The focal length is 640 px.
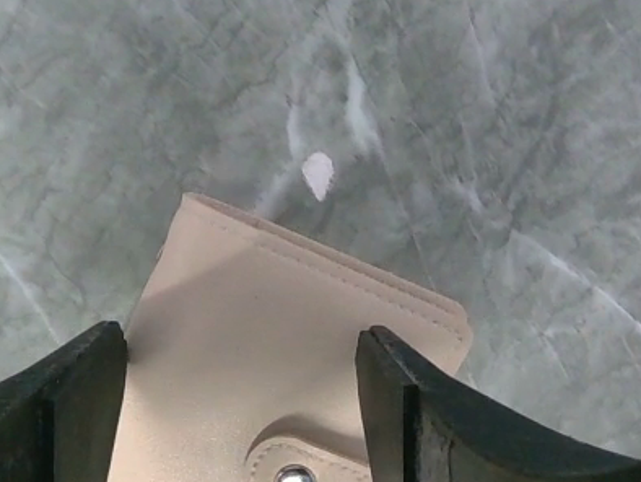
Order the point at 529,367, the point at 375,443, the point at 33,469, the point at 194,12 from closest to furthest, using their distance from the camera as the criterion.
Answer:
the point at 33,469
the point at 375,443
the point at 194,12
the point at 529,367

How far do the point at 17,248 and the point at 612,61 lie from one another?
0.150 m

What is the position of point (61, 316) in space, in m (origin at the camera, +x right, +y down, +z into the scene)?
(-0.067, 0.020, 0.160)

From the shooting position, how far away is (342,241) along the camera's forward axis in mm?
160

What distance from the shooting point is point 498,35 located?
15.1 centimetres

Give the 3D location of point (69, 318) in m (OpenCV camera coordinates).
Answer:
(-0.065, 0.020, 0.160)

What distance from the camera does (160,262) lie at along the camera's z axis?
0.146 metres

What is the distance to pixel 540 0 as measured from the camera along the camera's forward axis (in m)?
0.150

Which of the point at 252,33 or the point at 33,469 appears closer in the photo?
the point at 33,469

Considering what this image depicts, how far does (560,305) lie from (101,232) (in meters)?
0.117

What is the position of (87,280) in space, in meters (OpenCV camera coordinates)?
(-0.060, 0.010, 0.158)

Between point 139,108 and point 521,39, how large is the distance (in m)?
0.090

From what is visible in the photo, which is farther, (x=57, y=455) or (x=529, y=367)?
(x=529, y=367)

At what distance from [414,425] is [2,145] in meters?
0.118

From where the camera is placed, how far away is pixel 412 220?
6.28 inches

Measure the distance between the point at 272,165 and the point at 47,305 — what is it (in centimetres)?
6.8

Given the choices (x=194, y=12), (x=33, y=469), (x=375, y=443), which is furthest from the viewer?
(x=194, y=12)

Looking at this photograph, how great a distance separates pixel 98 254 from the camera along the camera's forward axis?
6.19 inches

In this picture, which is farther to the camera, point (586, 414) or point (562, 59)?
point (586, 414)

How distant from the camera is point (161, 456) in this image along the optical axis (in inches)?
5.99

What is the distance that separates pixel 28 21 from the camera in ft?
0.473

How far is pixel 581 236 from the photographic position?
163 mm

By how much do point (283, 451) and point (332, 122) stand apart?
0.079 m
